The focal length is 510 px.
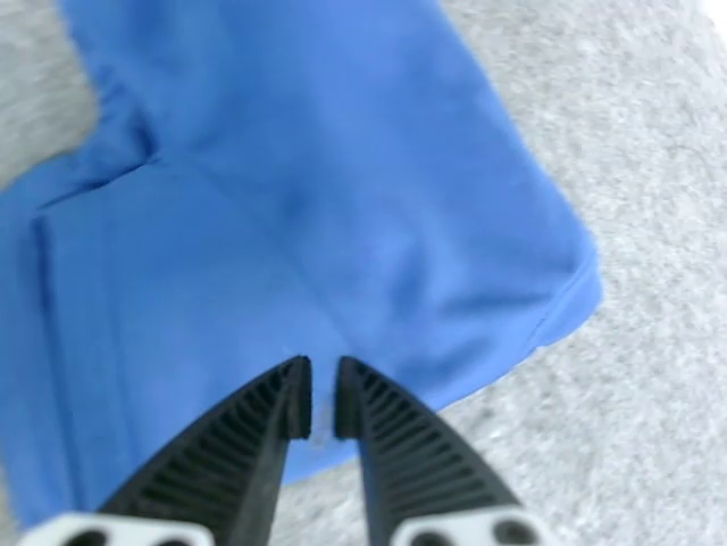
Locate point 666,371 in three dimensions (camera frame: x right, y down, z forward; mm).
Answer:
(166, 55, 278)

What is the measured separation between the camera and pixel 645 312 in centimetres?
28.1

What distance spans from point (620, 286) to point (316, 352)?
17.6 cm

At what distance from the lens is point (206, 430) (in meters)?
0.098

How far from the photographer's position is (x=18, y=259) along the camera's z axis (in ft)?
0.554

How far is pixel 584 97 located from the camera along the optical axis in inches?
11.44

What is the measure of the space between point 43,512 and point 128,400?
0.040 metres

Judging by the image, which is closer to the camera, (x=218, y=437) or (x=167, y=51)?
(x=218, y=437)

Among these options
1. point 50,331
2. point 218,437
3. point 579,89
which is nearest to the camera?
point 218,437

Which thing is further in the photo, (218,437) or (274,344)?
(274,344)

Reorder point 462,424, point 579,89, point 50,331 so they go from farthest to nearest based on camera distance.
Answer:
1. point 579,89
2. point 462,424
3. point 50,331

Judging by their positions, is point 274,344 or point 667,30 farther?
point 667,30

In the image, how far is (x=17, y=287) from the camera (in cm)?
16.7

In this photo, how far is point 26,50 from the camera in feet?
0.610

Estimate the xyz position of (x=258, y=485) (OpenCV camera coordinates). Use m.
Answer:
(-0.018, 0.039, 0.094)

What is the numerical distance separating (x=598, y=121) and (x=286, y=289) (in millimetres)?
208

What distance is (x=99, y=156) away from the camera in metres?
0.185

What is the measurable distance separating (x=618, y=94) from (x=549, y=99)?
5.3cm

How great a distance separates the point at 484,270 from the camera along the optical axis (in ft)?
0.716

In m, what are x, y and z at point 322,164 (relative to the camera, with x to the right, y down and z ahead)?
(-0.014, -0.042, 0.210)

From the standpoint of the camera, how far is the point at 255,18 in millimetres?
212

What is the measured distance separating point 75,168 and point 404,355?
0.453 ft

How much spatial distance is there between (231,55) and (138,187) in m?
0.066
